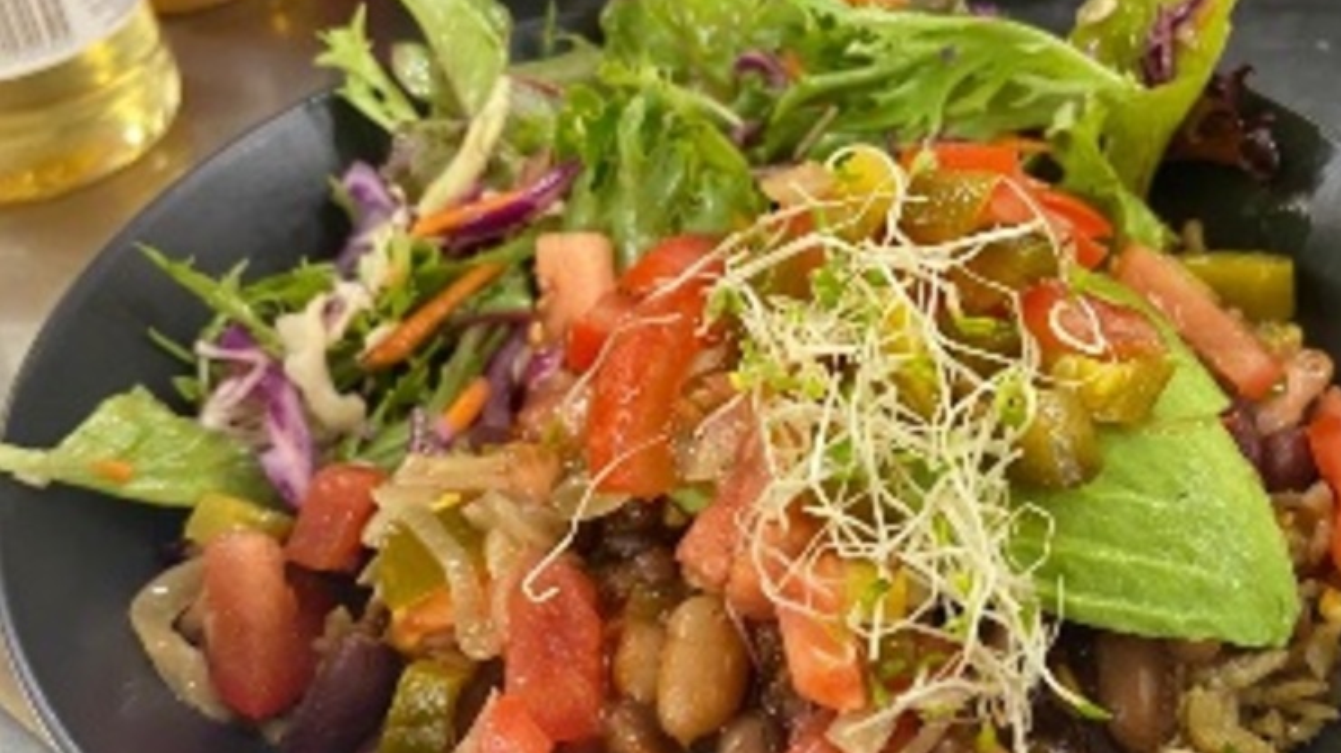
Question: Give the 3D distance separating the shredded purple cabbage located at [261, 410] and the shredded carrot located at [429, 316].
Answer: 0.027 m

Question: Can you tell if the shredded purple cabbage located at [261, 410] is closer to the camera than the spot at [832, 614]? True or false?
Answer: false

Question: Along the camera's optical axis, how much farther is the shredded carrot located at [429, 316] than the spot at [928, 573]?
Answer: 0.086 m

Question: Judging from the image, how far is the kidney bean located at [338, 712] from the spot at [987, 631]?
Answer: 0.080 m

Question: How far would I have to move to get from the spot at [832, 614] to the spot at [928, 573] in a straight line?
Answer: 0.012 m

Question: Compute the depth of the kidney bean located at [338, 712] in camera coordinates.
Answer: 0.361 m

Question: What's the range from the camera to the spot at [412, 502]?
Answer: 0.372 m

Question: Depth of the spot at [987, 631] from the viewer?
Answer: 0.341 m

